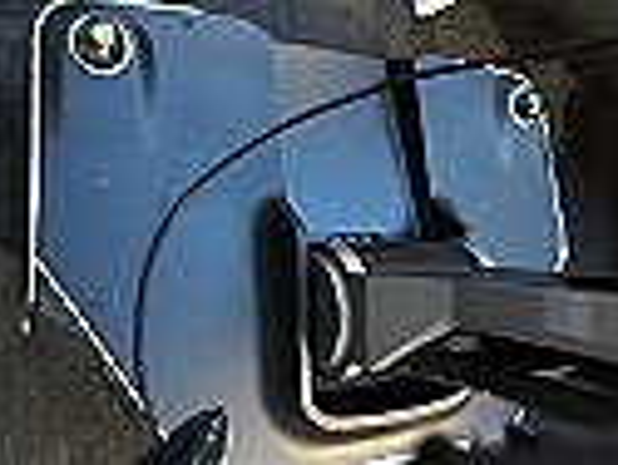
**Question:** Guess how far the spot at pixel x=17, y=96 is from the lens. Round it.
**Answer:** 63 centimetres.

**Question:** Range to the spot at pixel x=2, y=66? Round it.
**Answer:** 62 centimetres.

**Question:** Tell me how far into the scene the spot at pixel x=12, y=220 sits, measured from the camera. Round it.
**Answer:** 63 centimetres.

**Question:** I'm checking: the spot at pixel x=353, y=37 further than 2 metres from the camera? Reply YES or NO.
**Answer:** NO.

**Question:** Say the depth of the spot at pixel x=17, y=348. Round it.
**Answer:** 64 centimetres.

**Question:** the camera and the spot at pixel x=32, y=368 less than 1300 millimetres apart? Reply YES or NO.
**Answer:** YES.

